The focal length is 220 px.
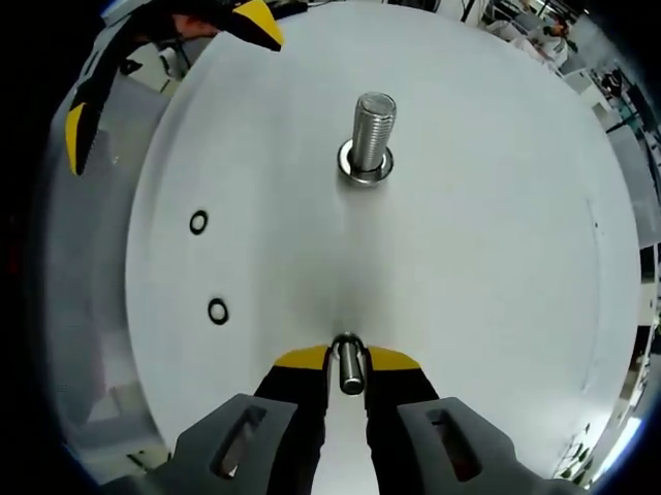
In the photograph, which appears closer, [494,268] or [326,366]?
[326,366]

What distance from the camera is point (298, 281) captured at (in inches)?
5.36

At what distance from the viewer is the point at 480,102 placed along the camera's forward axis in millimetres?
159

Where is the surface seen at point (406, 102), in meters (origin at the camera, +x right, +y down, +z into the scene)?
(0.061, -0.134, 0.156)

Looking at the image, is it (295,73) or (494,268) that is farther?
(295,73)

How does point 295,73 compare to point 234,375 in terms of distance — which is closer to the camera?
point 234,375

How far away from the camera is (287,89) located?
15.9 centimetres

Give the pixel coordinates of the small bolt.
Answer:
(350, 369)

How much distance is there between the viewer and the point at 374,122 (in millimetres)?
85

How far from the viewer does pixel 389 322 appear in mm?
132

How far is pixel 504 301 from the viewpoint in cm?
13.2

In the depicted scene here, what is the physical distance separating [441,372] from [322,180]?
16.0 centimetres

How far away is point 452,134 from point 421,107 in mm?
37

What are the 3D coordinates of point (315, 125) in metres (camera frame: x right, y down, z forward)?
(-0.018, -0.101, 0.152)

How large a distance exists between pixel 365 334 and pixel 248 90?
0.241 meters

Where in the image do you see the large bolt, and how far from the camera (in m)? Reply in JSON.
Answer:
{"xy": [370, 133], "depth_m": 0.094}

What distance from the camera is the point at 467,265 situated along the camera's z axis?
13.6 centimetres

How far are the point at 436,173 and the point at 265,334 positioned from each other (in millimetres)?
167

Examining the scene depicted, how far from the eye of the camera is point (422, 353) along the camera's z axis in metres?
0.129
